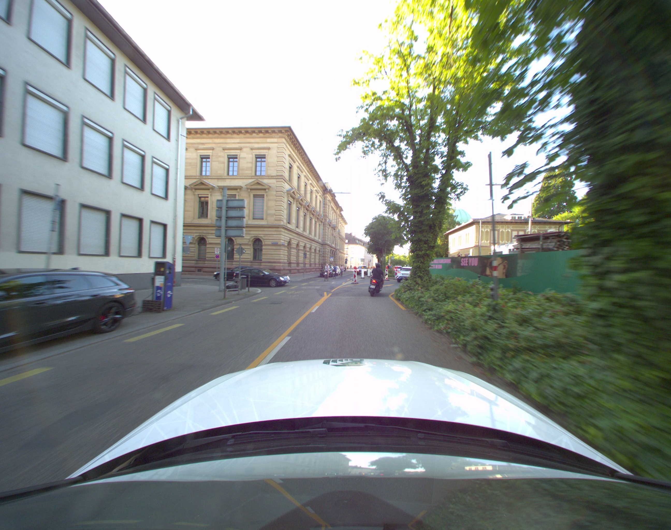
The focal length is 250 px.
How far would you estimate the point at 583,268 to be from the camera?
262 centimetres

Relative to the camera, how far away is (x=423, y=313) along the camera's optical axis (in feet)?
24.2

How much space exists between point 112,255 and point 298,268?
22.6m

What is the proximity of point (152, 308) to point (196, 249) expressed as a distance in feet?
74.8

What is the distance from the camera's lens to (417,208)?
35.7ft

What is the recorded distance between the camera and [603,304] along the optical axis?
2.37m

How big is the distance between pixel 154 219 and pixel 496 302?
648 inches

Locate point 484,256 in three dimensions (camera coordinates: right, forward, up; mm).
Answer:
(6250, 10889, 315)

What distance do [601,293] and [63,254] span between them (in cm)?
1461

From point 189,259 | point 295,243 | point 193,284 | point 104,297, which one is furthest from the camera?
point 295,243

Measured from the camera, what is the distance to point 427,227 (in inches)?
415

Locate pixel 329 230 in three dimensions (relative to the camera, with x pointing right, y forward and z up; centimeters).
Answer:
(-219, 5280, 687)

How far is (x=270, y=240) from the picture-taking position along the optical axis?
27792 millimetres

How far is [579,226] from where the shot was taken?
2595 mm

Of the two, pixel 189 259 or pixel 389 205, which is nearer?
pixel 389 205

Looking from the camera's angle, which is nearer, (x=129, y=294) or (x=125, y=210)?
(x=129, y=294)

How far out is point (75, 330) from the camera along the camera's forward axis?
212 inches

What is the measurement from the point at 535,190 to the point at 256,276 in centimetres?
1810

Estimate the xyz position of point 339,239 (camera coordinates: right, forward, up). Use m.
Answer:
(-0.13, 75.08, 7.12)

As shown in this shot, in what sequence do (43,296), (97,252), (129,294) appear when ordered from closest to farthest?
(43,296) → (129,294) → (97,252)

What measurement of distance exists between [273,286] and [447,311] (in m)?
14.6

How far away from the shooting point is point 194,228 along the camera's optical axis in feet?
93.3

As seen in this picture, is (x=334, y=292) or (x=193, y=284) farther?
(x=193, y=284)
